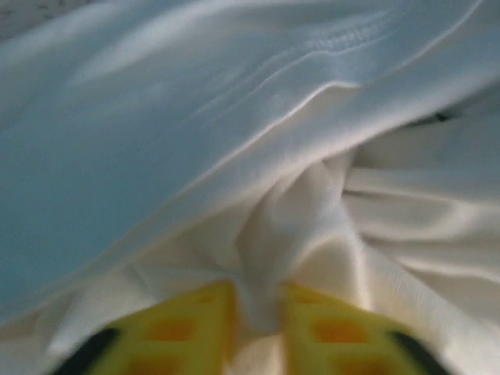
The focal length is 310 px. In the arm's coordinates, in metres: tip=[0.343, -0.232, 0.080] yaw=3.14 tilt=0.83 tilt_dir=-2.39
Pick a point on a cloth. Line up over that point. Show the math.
Cloth: pixel (259, 144)
Going straight down, the gripper lands at: (254, 298)
Error right in the image ≈ 0.003 m
Error up in the image ≈ 0.048 m
Image right, in the arm's axes = (cos(yaw), sin(yaw)) = (cos(3.14), sin(3.14)) = (-1.000, 0.002)
Image up, in the arm's axes = (-sin(yaw), cos(yaw)) = (-0.002, -1.000)
Move = error right × image right + error up × image up = 0.003 × (-1.000, 0.002) + 0.048 × (-0.002, -1.000) = (-0.003, -0.048) m
Target = tip + move = (0.343, -0.232) + (-0.003, -0.048) = (0.340, -0.280) m
Length of the move = √((-0.003)² + (-0.048)²) = 0.048 m
Lined up to begin with (within 0.02 m)? 0.048 ≥ 0.02, so no
